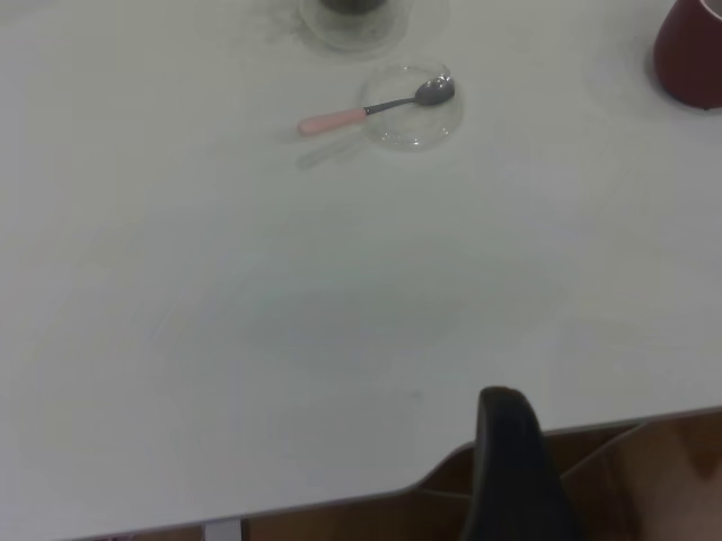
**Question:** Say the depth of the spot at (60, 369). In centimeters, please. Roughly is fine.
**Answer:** 49 cm.

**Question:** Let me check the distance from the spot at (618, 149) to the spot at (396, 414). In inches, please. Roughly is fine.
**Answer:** 11 in.

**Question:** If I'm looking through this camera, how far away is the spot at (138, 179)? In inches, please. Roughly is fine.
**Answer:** 22 in.

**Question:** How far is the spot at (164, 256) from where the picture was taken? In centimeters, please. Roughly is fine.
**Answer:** 52 cm.

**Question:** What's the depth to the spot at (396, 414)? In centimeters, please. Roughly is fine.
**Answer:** 47 cm.

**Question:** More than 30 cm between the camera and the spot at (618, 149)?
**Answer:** Yep.

